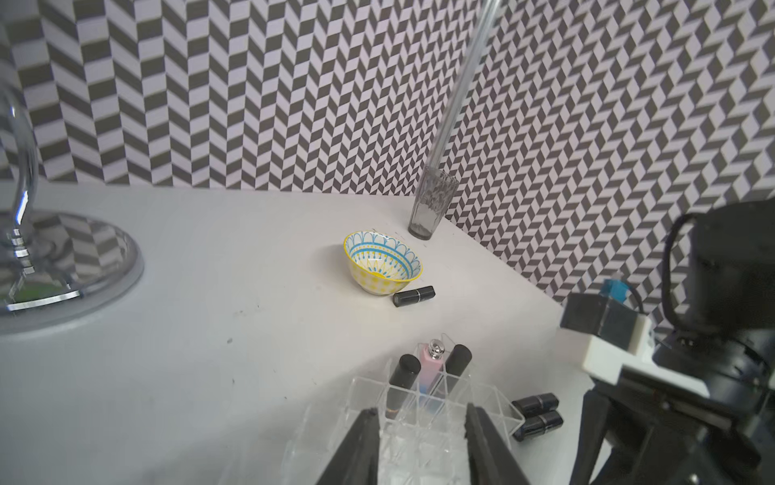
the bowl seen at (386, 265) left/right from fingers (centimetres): 4.1 to the left
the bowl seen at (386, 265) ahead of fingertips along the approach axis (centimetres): 33.6
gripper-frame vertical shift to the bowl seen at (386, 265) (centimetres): 12.2 down
